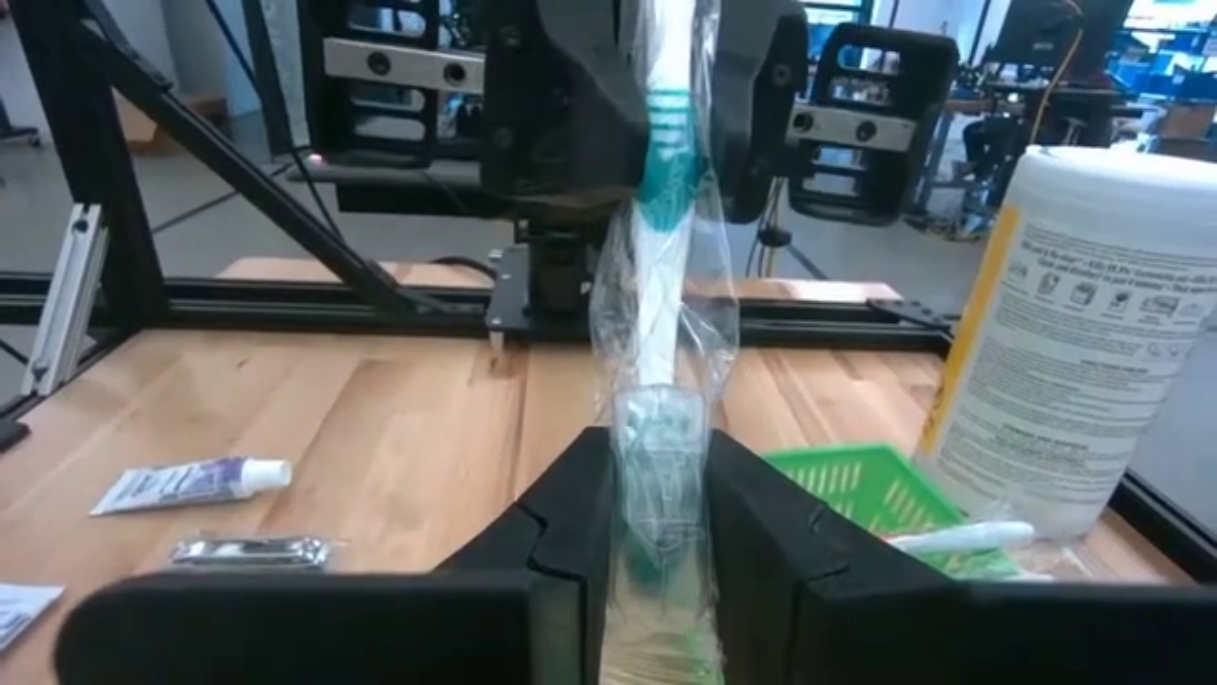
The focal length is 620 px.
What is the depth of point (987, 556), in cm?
26.0
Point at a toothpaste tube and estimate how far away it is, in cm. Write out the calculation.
Location: (231, 478)
Endpoints: (105, 495), (290, 471)
Apparent size = sqrt((290 - 105)^2 + (495 - 471)^2) = 187 px
Physical size ≈ 10.2 cm
Depth = focal length * physical size / apparent size = 620 * 10.2 / 187 = 33.8 cm
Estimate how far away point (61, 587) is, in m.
0.291
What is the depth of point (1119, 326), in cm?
30.3
